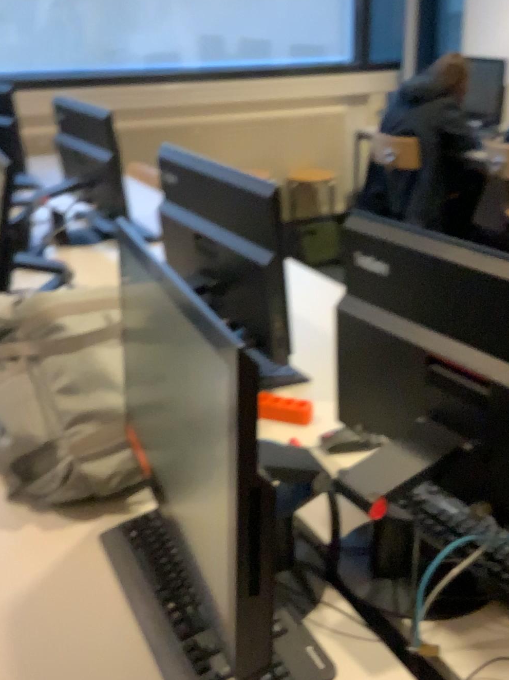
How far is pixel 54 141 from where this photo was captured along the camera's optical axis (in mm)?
2929

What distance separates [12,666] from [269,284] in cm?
89

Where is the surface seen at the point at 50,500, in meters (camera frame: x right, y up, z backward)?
(-0.33, -0.26, -1.38)

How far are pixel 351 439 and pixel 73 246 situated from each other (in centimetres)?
164

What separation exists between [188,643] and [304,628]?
0.15 metres

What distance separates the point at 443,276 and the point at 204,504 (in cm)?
47

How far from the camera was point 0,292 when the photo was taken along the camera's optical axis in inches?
83.8

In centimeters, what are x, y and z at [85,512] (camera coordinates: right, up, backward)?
(-28, -28, -139)

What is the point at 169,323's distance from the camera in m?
0.98

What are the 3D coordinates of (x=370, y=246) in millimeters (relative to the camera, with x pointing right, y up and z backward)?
(177, 144, -1265)

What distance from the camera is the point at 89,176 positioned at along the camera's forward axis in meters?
2.90

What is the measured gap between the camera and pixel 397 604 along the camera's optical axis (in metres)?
1.12

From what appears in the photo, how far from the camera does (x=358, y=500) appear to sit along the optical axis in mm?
1168

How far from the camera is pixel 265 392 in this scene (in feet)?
5.27

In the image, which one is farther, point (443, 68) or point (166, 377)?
point (443, 68)

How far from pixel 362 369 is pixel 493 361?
28 centimetres

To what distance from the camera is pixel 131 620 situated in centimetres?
114

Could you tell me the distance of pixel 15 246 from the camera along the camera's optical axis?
8.74ft

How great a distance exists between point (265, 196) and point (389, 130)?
3.36m
